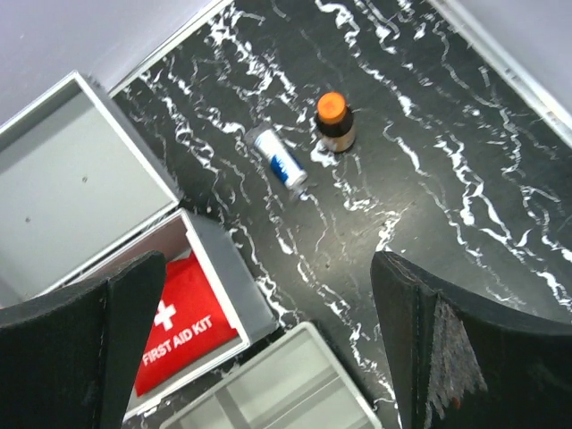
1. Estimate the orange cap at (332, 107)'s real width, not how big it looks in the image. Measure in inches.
1.2 in.
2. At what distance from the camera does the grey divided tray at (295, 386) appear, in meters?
0.432 m.
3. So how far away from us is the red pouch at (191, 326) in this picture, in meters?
0.430 m.
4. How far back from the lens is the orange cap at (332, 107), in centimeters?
37.3 cm.
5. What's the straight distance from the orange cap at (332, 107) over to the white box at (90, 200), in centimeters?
28.4 cm.
